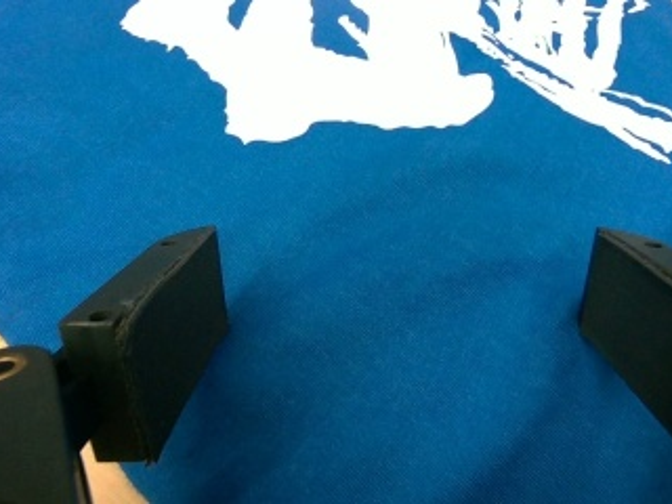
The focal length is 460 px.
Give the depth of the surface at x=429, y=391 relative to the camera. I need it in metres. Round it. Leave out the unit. 0.09
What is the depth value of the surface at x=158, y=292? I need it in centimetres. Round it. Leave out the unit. 7
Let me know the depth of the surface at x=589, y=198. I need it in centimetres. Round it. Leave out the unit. 11
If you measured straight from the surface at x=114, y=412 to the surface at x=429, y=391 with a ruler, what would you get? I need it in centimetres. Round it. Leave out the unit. 6
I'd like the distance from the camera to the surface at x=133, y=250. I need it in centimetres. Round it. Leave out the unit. 11
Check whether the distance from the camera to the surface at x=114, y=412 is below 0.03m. No
